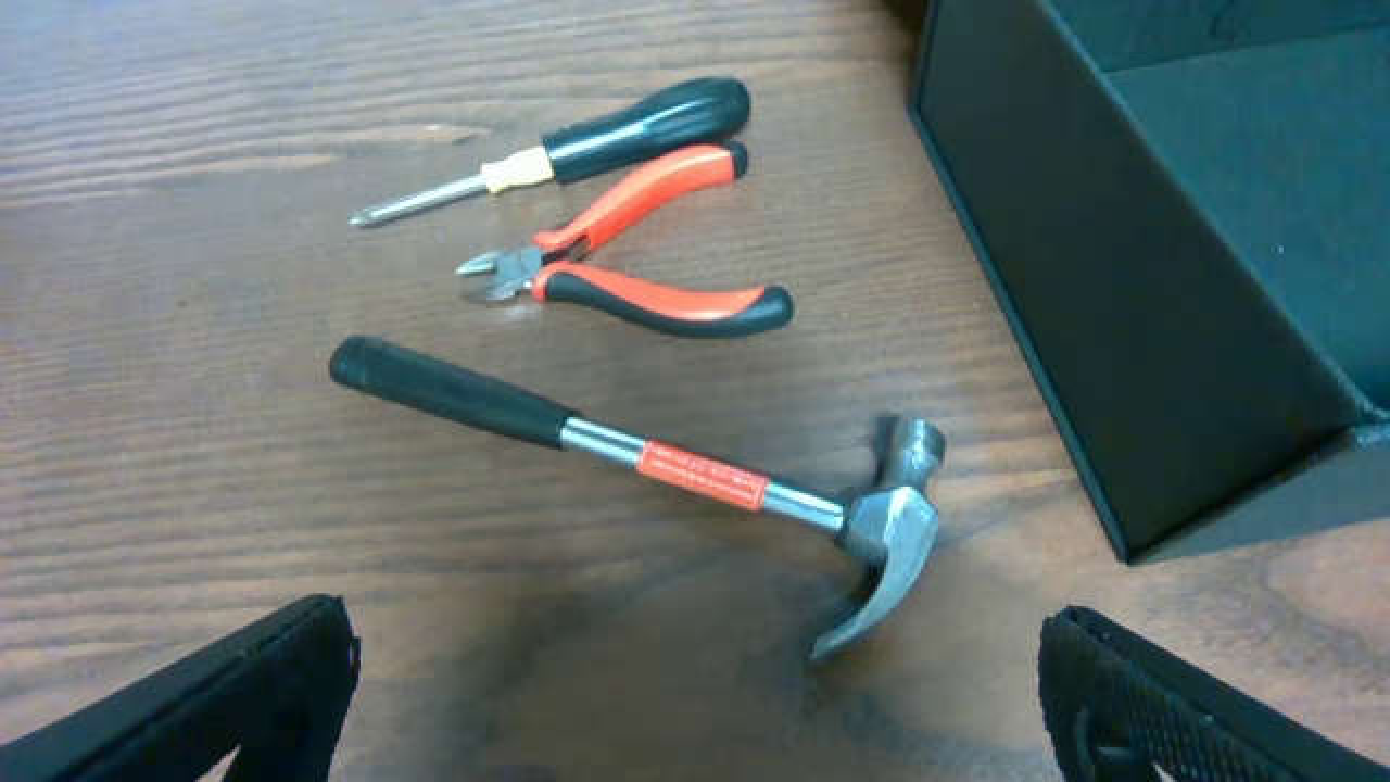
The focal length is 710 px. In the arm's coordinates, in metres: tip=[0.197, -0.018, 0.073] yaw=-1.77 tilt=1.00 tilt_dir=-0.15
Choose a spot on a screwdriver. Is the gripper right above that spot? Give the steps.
Screwdriver: pixel (698, 109)
Where the gripper would land: (723, 714)
Gap right in the picture ≈ -0.006 m
Gap up in the picture ≈ 0.195 m
Picture right, in the arm's axes = (cos(yaw), sin(yaw)) = (cos(-1.77), sin(-1.77)) = (-0.198, -0.980)
Picture up, in the arm's axes = (-sin(yaw), cos(yaw)) = (0.980, -0.198)
Move = gap right × picture right + gap up × picture up = -0.006 × (-0.198, -0.980) + 0.195 × (0.980, -0.198) = (0.192, -0.033) m
Target = tip + move = (0.197, -0.018) + (0.192, -0.033) = (0.389, -0.051) m
Length of the move = √(0.192² + (-0.033)²) = 0.195 m
Lined up (within 0.02 m)? 0.195 ≥ 0.02, so no
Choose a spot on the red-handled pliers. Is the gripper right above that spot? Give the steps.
Red-handled pliers: pixel (544, 270)
Where the gripper would land: (723, 714)
Gap right in the picture ≈ -0.055 m
Gap up in the picture ≈ 0.130 m
Picture right, in the arm's axes = (cos(yaw), sin(yaw)) = (cos(-1.77), sin(-1.77)) = (-0.198, -0.980)
Picture up, in the arm's axes = (-sin(yaw), cos(yaw)) = (0.980, -0.198)
Move = gap right × picture right + gap up × picture up = -0.055 × (-0.198, -0.980) + 0.130 × (0.980, -0.198) = (0.138, 0.028) m
Target = tip + move = (0.197, -0.018) + (0.138, 0.028) = (0.335, 0.010) m
Length of the move = √(0.138² + 0.028²) = 0.141 m
Lined up (within 0.02 m)? 0.141 ≥ 0.02, so no
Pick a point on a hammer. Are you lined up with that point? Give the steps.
Hammer: pixel (880, 524)
Where the gripper would land: (723, 714)
Gap right in the picture ≈ 0.040 m
Gap up in the picture ≈ 0.041 m
Picture right, in the arm's axes = (cos(yaw), sin(yaw)) = (cos(-1.77), sin(-1.77)) = (-0.198, -0.980)
Picture up, in the arm's axes = (-sin(yaw), cos(yaw)) = (0.980, -0.198)
Move = gap right × picture right + gap up × picture up = 0.040 × (-0.198, -0.980) + 0.041 × (0.980, -0.198) = (0.032, -0.047) m
Target = tip + move = (0.197, -0.018) + (0.032, -0.047) = (0.229, -0.065) m
Length of the move = √(0.032² + (-0.047)²) = 0.057 m
Lined up (within 0.02 m)? 0.057 ≥ 0.02, so no
